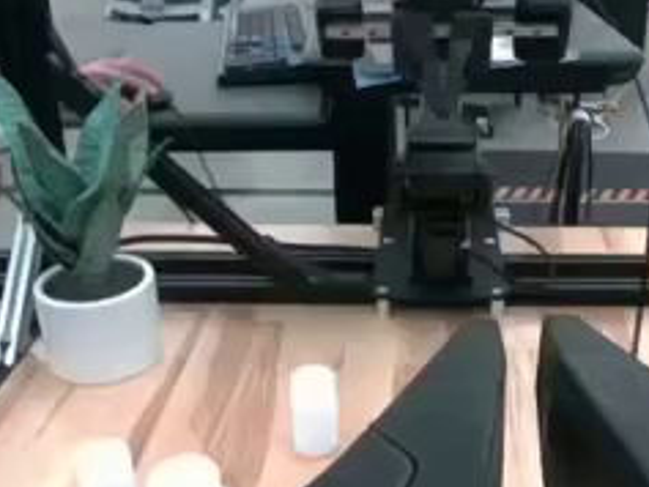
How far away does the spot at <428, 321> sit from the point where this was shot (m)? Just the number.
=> 0.812
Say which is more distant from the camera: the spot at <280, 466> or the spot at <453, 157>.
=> spot at <453, 157>
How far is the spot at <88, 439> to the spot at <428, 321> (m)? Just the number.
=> 0.304
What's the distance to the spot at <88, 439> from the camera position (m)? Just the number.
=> 0.691
